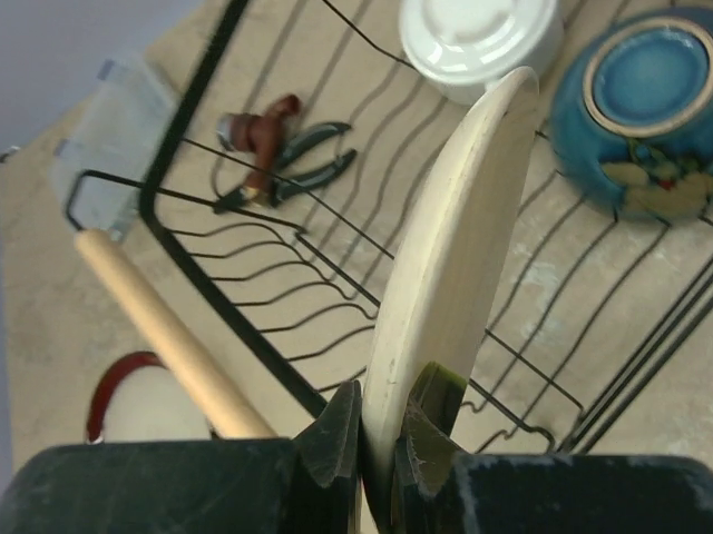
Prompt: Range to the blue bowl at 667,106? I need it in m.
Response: The blue bowl at 667,106 sits about 0.226 metres away.

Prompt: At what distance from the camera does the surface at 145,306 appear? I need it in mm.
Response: It's 252 millimetres away.

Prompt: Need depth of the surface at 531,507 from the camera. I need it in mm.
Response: The camera is 30 millimetres from the surface at 531,507.

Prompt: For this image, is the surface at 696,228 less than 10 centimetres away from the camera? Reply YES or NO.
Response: NO.

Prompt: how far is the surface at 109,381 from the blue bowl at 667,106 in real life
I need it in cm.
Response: Straight line: 55.8 centimetres.

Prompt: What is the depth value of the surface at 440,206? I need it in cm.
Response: Depth: 10.3 centimetres.

